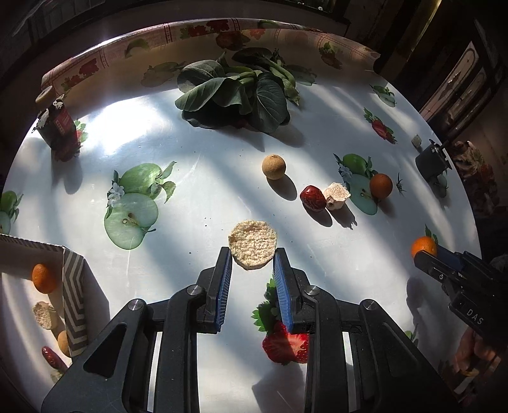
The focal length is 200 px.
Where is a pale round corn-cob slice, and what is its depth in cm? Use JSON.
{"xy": [252, 244], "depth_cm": 11.3}
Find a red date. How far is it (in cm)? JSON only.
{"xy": [312, 198], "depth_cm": 18.0}
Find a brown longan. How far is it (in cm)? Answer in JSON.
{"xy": [274, 166], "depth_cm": 18.1}
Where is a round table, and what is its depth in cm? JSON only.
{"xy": [206, 178], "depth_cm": 18.9}
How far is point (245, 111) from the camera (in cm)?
21.4
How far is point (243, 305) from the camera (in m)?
0.15
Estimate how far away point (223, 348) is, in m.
0.13
